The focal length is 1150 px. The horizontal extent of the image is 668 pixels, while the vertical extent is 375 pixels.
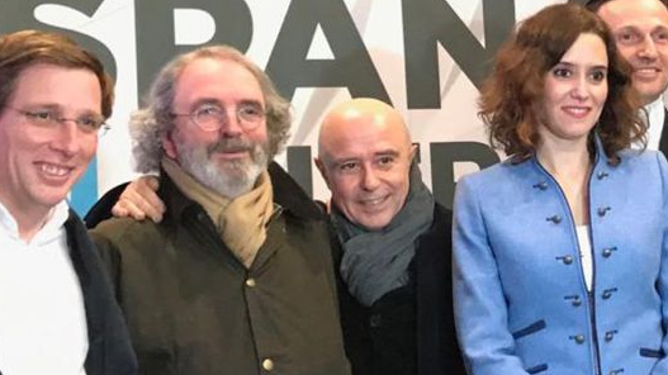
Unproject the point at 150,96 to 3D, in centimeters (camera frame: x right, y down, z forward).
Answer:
(-51, -25, 321)

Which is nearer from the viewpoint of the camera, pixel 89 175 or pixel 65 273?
pixel 65 273

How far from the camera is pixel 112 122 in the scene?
15.2 feet

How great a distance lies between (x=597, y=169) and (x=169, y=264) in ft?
3.53

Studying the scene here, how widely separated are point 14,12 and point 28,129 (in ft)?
6.80

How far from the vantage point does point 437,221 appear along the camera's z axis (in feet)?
10.4

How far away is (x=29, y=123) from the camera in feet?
8.45

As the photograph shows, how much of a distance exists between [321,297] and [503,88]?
0.71 meters

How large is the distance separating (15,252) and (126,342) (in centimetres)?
31

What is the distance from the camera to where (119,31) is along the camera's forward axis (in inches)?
180

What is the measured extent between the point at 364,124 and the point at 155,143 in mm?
566

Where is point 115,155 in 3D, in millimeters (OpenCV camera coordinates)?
(-864, -130, 4610)

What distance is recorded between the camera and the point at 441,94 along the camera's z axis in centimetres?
483

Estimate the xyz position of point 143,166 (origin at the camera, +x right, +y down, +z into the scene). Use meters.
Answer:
(-0.52, -0.06, 3.17)

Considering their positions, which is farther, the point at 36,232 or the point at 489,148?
the point at 489,148

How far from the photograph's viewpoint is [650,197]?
2.75 m

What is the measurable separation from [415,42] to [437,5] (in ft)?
0.62

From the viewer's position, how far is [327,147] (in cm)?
317

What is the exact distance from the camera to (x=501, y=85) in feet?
9.39

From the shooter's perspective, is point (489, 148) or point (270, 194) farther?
point (489, 148)

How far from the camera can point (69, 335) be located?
8.42ft
